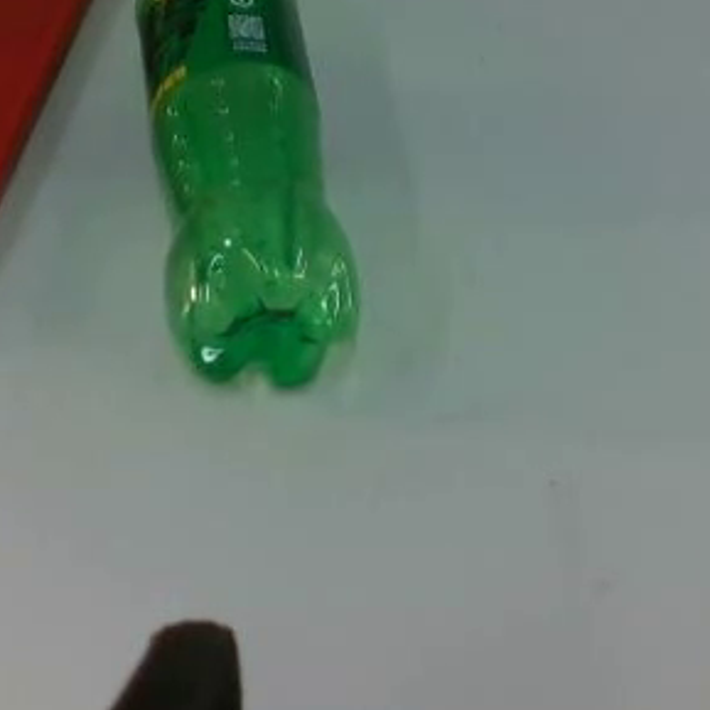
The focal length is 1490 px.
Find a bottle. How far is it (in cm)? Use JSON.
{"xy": [261, 273], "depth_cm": 45.9}
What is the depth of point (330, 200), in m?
0.54
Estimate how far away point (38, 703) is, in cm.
41.7
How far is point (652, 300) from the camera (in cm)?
51.0
